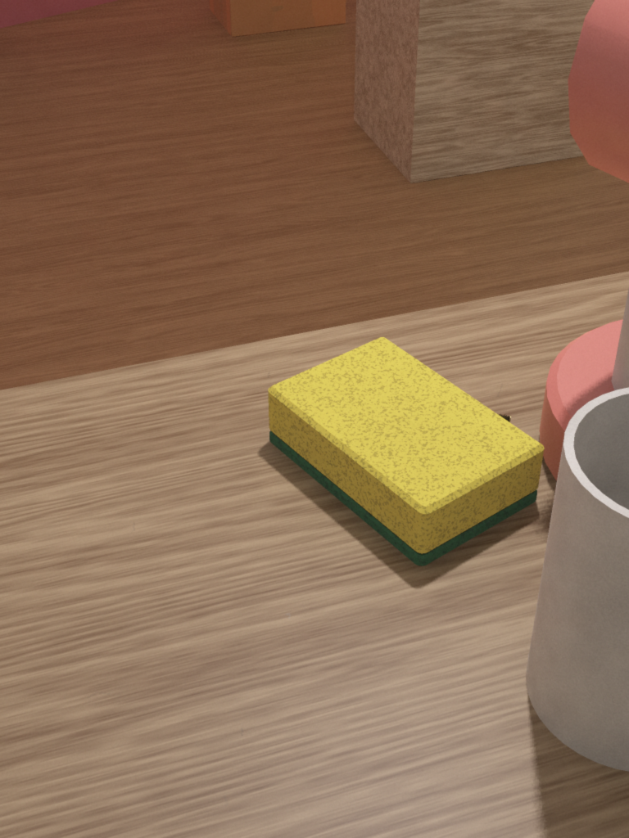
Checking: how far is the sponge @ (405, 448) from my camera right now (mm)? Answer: 485 mm
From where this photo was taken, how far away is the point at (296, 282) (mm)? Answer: 2170 mm
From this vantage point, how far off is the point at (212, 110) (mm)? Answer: 2779 mm
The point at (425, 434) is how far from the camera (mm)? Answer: 493 mm
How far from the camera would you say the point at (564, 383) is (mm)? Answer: 514 mm
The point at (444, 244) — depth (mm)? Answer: 2282 mm
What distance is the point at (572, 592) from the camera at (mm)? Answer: 372 mm
